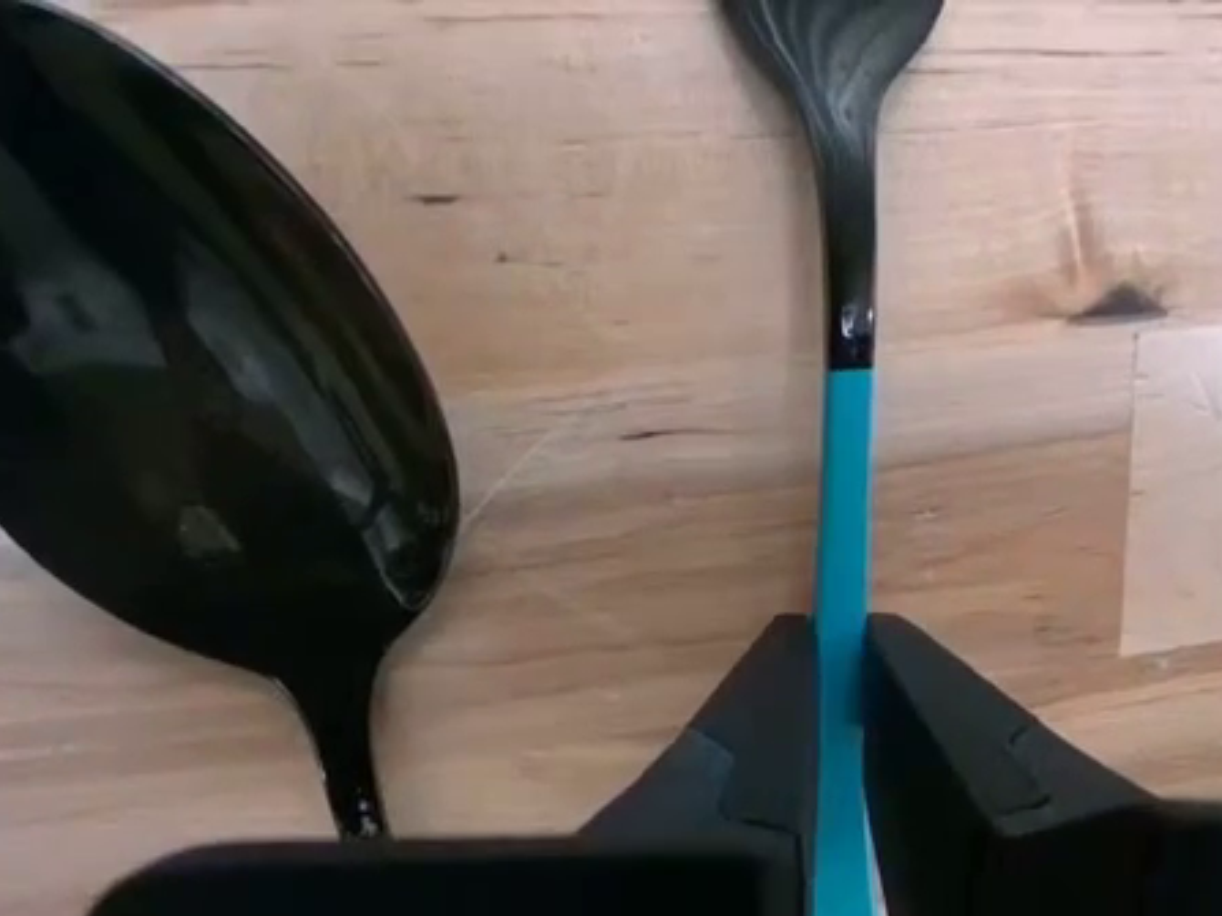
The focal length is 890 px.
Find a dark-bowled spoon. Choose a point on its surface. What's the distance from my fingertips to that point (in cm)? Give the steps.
Where the fingertips would meet: pixel (833, 645), depth ≈ 10.9 cm
Dark-bowled spoon: pixel (143, 343), depth ≈ 7.2 cm
Forward = object depth − fingertip depth = 7.2 − 10.9 = -3.7 cm
Right of the fingertips ≈ -6.0 cm
Down from the fingertips ≈ -3.1 cm
Straight-line distance = √(forward² + right² + down²) = √((-3.7)² + (-6.0)² + (-3.1)²) = 7.7 cm
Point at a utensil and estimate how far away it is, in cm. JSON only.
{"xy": [829, 45], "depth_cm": 9.0}
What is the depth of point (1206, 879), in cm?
3.5
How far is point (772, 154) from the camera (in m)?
0.09
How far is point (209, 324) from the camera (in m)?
0.07
